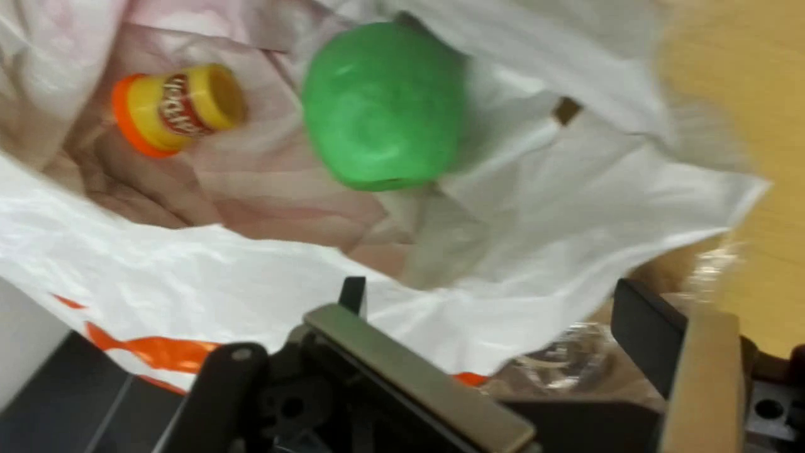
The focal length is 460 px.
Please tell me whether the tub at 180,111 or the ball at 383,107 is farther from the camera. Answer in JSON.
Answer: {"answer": "tub"}
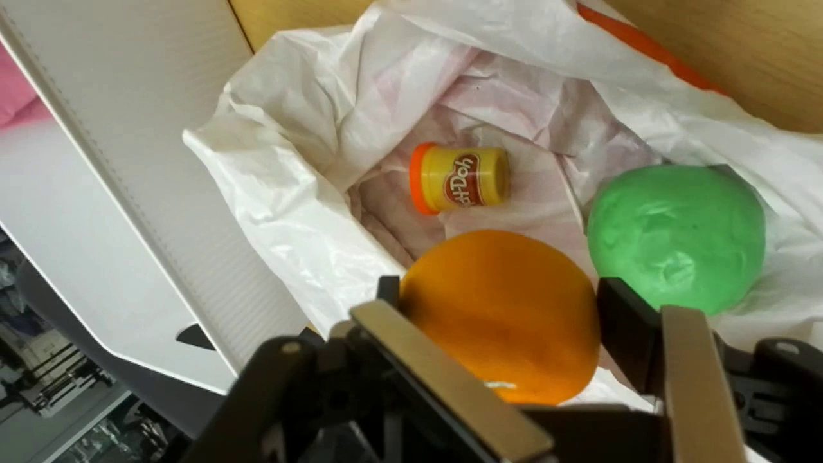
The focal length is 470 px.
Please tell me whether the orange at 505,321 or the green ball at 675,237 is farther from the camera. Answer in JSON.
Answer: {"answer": "green ball"}
